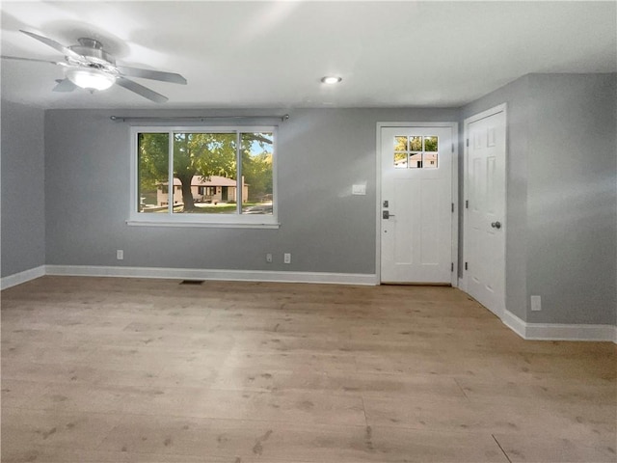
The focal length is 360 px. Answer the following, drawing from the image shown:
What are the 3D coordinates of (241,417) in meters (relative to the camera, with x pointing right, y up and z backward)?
(-0.36, -1.00, -1.95)

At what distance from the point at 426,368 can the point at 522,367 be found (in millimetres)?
677

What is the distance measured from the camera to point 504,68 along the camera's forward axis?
2949mm

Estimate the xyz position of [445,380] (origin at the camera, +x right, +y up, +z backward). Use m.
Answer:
(0.89, -0.96, -2.33)

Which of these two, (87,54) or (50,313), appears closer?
(87,54)

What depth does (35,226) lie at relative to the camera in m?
4.78

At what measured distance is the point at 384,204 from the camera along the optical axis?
4.62 metres

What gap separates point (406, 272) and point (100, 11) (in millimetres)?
3987

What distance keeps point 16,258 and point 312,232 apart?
3702mm

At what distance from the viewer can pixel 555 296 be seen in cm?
302

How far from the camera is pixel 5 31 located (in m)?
2.32

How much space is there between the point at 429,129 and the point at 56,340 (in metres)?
4.44

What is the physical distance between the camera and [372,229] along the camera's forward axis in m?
4.65

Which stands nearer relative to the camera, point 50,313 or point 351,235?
point 50,313

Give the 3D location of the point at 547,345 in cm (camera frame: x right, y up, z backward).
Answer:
(190, -91, -288)

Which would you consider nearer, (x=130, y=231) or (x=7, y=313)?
(x=7, y=313)

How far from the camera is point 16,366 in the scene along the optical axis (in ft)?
8.06

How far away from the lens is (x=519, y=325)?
3111 millimetres

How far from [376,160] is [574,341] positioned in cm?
276

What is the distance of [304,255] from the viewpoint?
474cm

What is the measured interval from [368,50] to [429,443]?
2475 mm

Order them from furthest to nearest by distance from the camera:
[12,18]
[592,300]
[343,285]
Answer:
[343,285], [592,300], [12,18]

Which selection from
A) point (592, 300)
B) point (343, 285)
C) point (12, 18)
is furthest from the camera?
point (343, 285)
